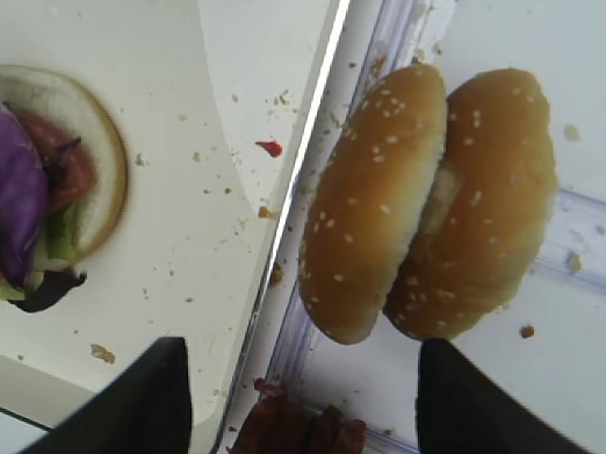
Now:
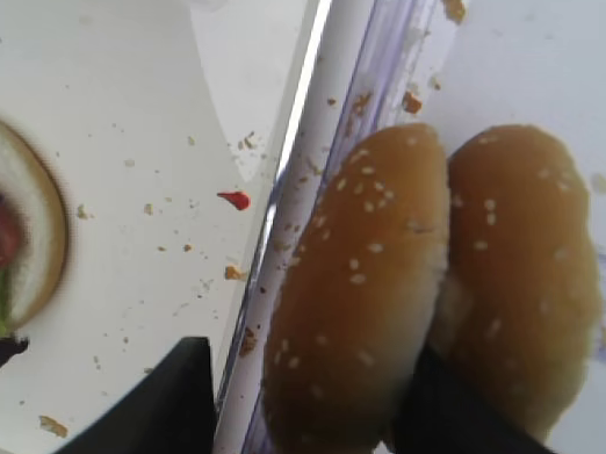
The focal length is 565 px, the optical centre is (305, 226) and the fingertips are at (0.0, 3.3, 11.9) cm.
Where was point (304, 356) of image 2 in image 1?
[337, 217]
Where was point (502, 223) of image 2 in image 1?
[484, 125]
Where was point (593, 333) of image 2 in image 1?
[551, 200]
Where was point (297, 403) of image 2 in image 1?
[333, 252]
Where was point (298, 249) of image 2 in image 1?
[331, 157]
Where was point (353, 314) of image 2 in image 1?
[377, 180]
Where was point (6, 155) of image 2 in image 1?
[82, 106]
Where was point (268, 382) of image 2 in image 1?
[308, 252]
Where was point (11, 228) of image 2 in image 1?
[84, 166]
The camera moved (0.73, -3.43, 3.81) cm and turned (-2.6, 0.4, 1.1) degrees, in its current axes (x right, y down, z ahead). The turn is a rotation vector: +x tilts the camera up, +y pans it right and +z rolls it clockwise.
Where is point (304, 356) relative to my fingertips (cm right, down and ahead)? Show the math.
Match in image 1: (337, 217)
Lens distortion: small
Without the rotation = (337, 217) rotated by (2.6, -0.4, -1.1) degrees = (333, 191)
Disparity in y = 191 - 356 = -165 px
Pixels from centre = 191 - 226 = -35 px
Depth = (focal length × move down - pixels from centre × move ahead) / disparity = (565 × (-3.43) - (-35) × 3.81) / (-165) = (-1937.95 - (-133.35)) / (-165) = -1804.6 / (-165) = 10.9 cm
Right of the camera = (x - centre x) × depth / focal length = (304 - 305) × 10.9 / 565 = 0.0 cm
Down from the camera = (y - centre y) × depth / focal length = (356 - 226) × 10.9 / 565 = 2.5 cm
From the fingertips = (right, down, depth) - fingertips = (0.0, 2.5, 10.9) - (0.0, 3.3, 11.9) = (0.0, -0.8, -1.0) cm
Between the fingers? maybe
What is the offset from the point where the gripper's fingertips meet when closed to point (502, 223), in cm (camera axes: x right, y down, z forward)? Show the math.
Match in image 1: (484, 125)
Lens distortion: small
Without the rotation = (484, 125) rotated by (2.6, -0.4, -1.1) degrees = (479, 95)
Disparity in y = 95 - 223 = -128 px
Pixels from centre = 95 - 226 = -131 px
Depth = (focal length × move down - pixels from centre × move ahead) / disparity = (565 × (-3.43) - (-131) × 3.81) / (-128) = (-1937.95 - (-499.11)) / (-128) = -1438.84 / (-128) = 11.2 cm
Right of the camera = (x - centre x) × depth / focal length = (502 - 305) × 11.2 / 565 = 3.9 cm
Down from the camera = (y - centre y) × depth / focal length = (223 - 226) × 11.2 / 565 = -0.1 cm
From the fingertips = (right, down, depth) - fingertips = (3.9, -0.1, 11.2) - (0.0, 3.3, 11.9) = (3.9, -3.4, -0.7) cm
Between the fingers? no
